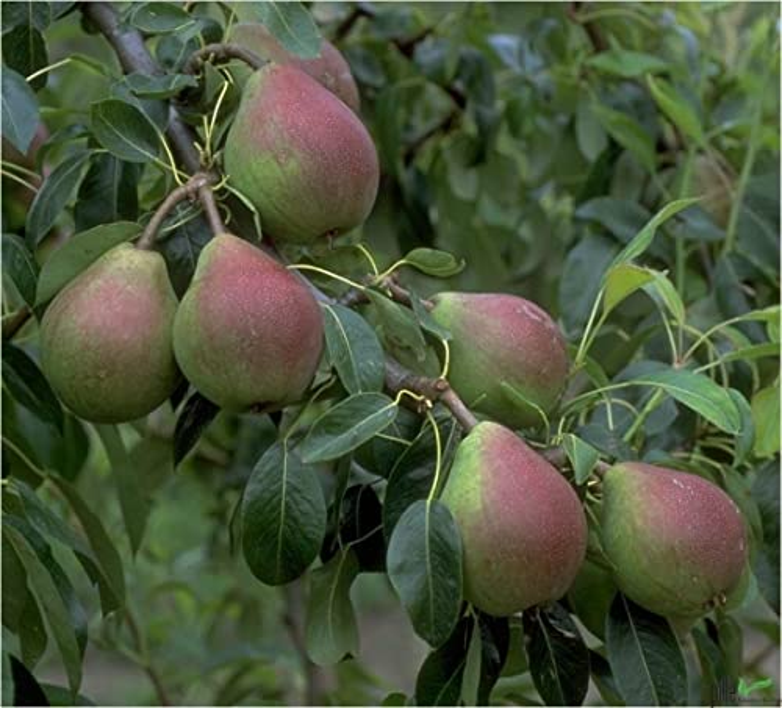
Q: What distance separates the pear stem seen at [222, 57] from the camera? Tell me briefly.
A: That's 1132 millimeters.
Q: Quick check: how far is the ripe pear seen at [513, 522] from the pear stem seen at [222, 57]? Tell me briefly.
A: Around 292 millimeters, point to point.
Q: Could you estimate how far the green leaf seen at [427, 569] is from the camera? Tell me briefly.
A: Approximately 1002 millimeters.
Q: depth of the ripe pear seen at [513, 522]
Tell me briefly.
A: Maybe 990 millimeters.
